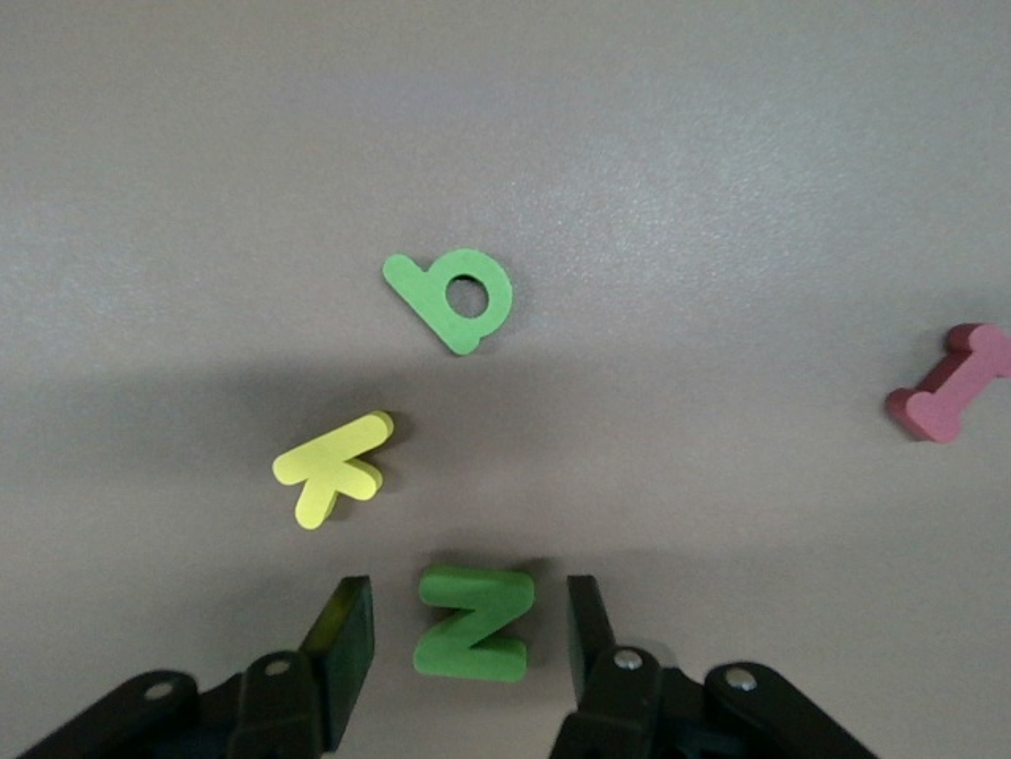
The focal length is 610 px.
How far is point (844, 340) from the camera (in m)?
0.165
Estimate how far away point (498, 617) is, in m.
0.166
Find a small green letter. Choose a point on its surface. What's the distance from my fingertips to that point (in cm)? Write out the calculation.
Where the fingertips would meet: pixel (468, 605), depth ~ 16.4 cm
Small green letter: pixel (422, 288), depth ~ 15.8 cm
Ahead = object depth - fingertip depth = 15.8 - 16.4 = -0.6 cm
Right of the fingertips ~ -1.1 cm
Down from the fingertips ~ -8.4 cm
Total distance = sqrt(ahead**2 + right**2 + down**2) = sqrt((-0.6)**2 + (-1.1)**2 + (-8.4)**2) = 8.5 cm
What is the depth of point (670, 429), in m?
0.168
